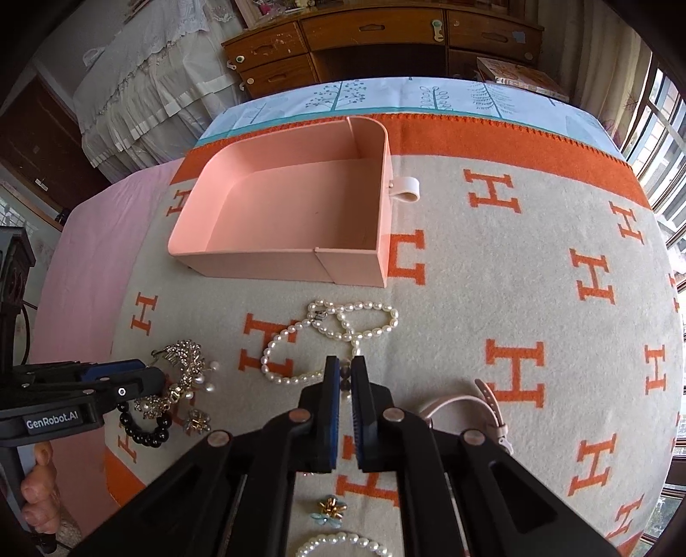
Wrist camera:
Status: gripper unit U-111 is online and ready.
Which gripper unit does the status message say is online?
The status message says unit U-111 is online.

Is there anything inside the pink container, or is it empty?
It's empty.

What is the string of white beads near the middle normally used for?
Wearing as jewellery

Nearer to camera: the spot at pixel (298,97), or the spot at pixel (190,437)?
spot at pixel (190,437)

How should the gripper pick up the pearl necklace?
Grip the strand gently and lift it slowly so it doesn't snag or snap.

What's the distance from my viewpoint to the open pink plastic tray seen at (240,254)? [inches] Just the number.
6.3

Tell me the distance between the camera and the spot at pixel (510,235). [inches] Just the number.
6.5

